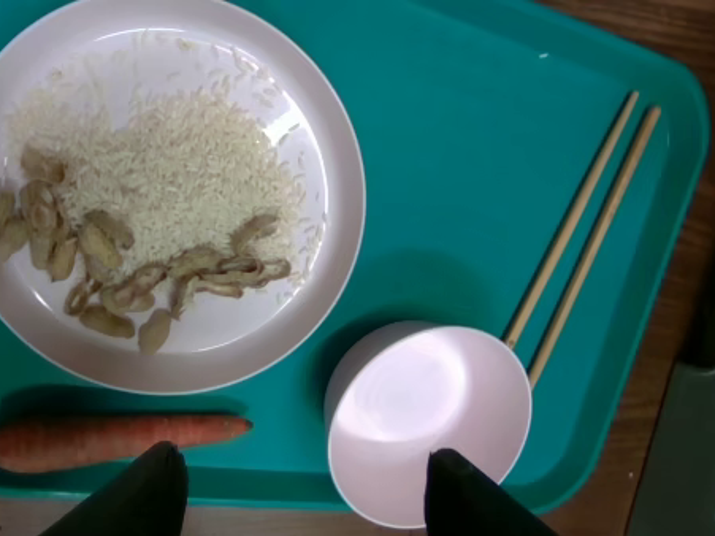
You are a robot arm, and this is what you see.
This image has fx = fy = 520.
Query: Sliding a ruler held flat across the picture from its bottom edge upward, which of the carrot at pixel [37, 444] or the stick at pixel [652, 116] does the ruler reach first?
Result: the carrot
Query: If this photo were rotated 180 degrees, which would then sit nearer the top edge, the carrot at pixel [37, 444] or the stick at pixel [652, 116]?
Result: the carrot
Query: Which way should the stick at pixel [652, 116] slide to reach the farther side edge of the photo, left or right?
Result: left
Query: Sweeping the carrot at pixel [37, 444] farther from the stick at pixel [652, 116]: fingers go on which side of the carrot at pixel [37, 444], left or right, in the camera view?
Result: right
